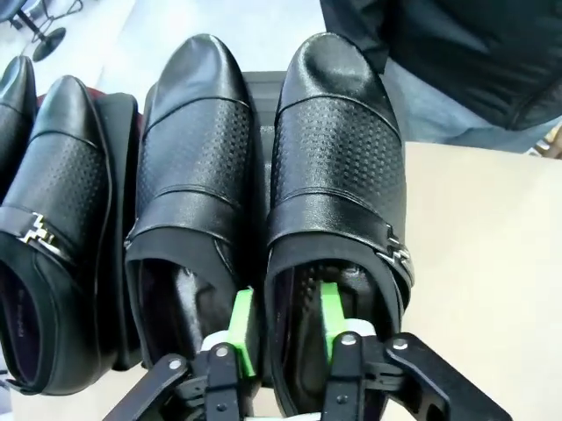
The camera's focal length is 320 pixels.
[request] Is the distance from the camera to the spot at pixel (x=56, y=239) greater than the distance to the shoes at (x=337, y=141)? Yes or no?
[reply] yes
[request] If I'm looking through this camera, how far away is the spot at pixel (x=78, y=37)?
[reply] It's 67.5 inches away.
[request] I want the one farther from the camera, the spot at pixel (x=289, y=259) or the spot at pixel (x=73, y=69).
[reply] The spot at pixel (x=73, y=69) is further away.
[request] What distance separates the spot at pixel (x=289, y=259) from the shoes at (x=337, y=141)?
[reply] That's roughly 2.8 inches.
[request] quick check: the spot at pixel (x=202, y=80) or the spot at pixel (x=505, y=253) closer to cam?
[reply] The spot at pixel (x=202, y=80) is in front.
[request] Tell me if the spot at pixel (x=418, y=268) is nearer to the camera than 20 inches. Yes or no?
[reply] yes
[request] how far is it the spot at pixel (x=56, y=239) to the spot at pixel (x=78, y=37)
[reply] ~95.1 inches
